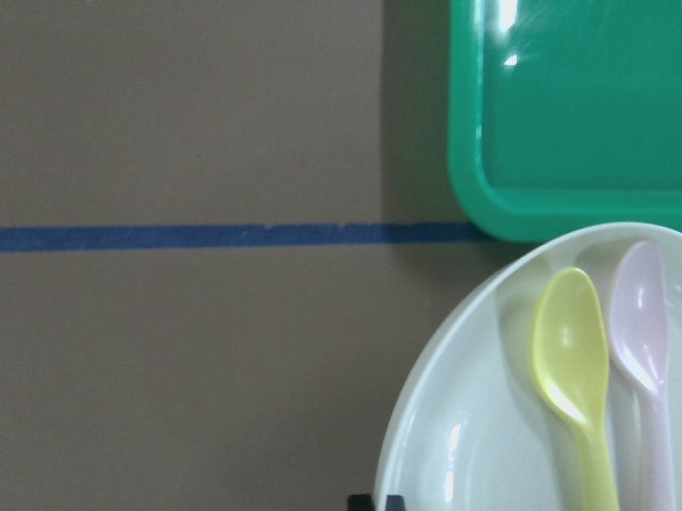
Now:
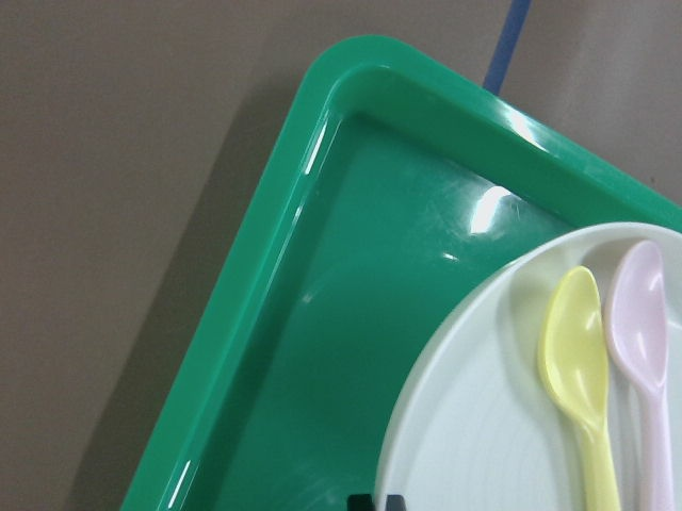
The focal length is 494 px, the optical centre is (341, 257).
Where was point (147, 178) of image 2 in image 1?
out of view
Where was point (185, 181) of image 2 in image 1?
out of view
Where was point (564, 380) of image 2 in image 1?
moved
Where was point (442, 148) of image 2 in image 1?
out of view
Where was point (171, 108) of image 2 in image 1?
out of view
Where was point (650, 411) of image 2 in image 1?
moved
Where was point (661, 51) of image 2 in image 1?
out of view
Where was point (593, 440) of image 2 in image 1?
moved
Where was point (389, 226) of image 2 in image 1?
out of view
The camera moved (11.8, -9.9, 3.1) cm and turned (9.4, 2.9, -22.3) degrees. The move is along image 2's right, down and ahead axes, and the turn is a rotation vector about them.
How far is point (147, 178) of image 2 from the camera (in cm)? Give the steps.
In image 1: out of view, so can't triangulate
Depth ~ 20.9 cm
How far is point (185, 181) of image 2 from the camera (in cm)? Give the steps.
In image 1: out of view, so can't triangulate
Depth ~ 21.3 cm
